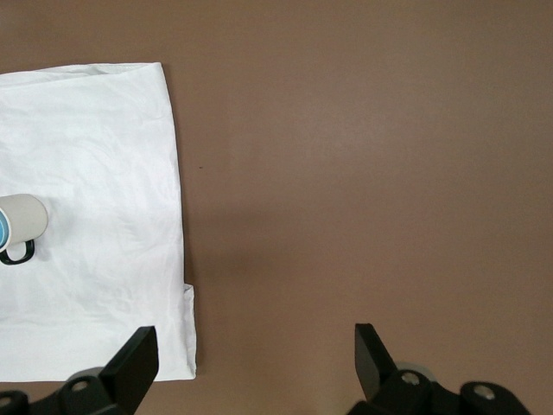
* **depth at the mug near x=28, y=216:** 59 cm
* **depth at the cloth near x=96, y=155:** 62 cm
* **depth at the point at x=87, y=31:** 59 cm
